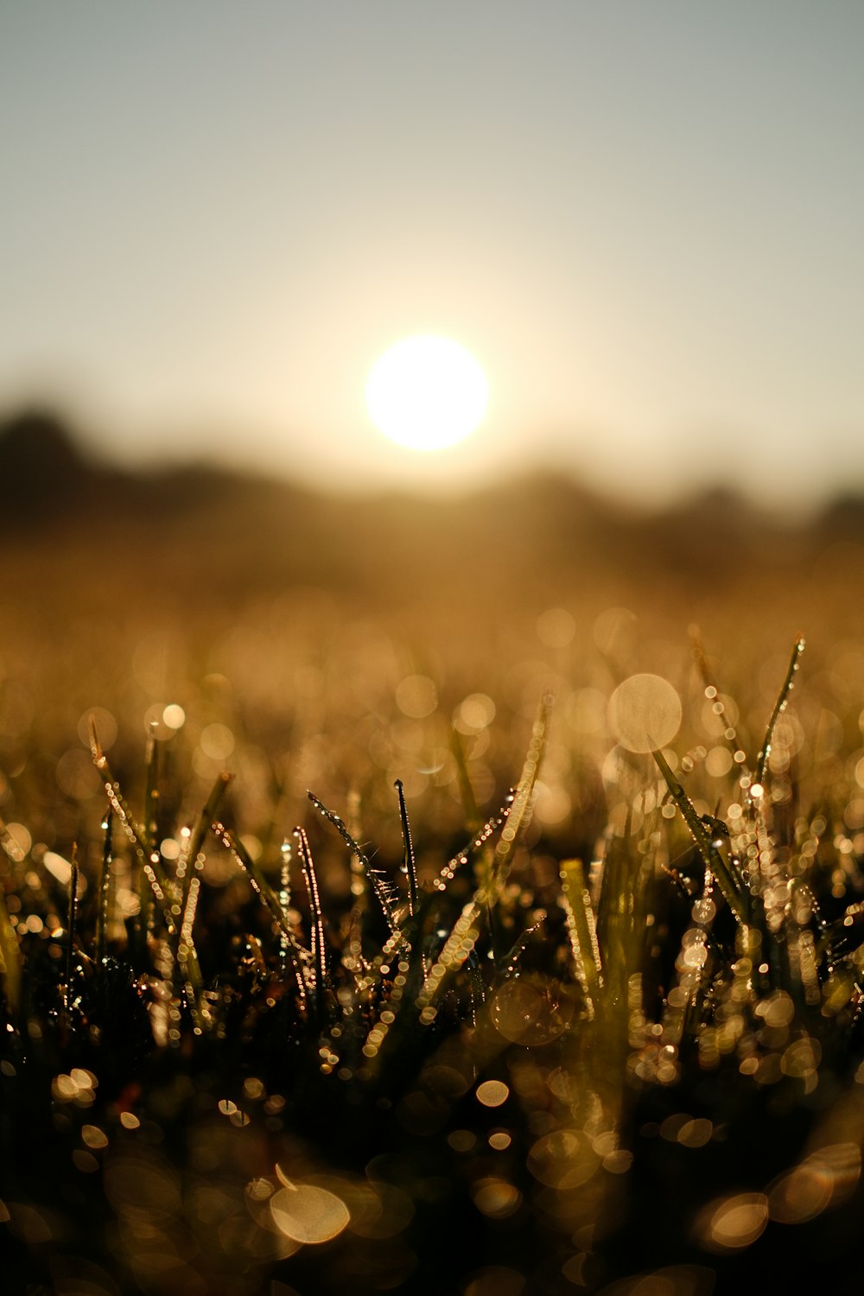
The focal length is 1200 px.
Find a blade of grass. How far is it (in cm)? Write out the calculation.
Position in the image: (705, 842)
Opposite edges: (656, 752), (745, 923)
Size in pixels = sqrt((745 - 656)^2 + (923 - 752)^2) = 193 px
Actual size: about 3.0 cm
Depth = focal length * actual size / size in pixels = 1200 * 3.0 / 193 = 18.7 cm
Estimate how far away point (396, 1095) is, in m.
0.168
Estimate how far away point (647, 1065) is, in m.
0.168
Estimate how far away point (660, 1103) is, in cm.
16.3
